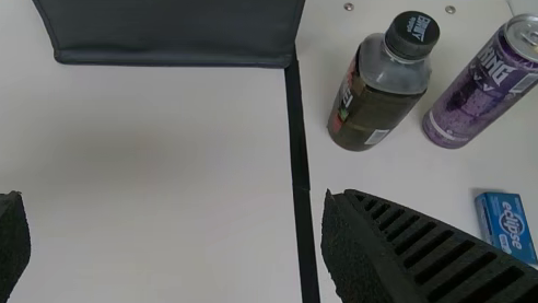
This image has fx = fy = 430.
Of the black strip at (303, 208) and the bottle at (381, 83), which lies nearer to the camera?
the bottle
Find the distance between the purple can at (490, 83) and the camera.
roughly 39.9 cm
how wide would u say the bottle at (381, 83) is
roughly 6.9 cm
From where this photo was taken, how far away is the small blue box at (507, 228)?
roughly 43.6 cm
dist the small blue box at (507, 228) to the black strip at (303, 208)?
roughly 20.7 cm
